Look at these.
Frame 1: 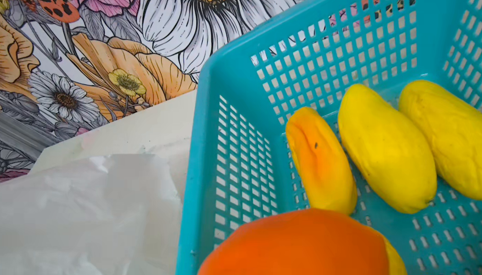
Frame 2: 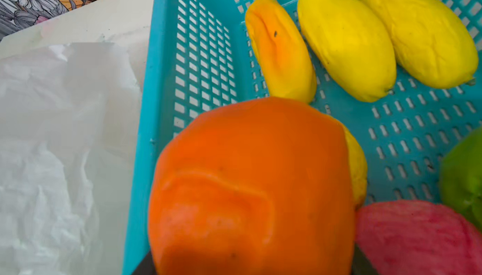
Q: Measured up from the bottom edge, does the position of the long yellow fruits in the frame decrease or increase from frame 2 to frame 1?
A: decrease
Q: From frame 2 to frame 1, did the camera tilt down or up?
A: up
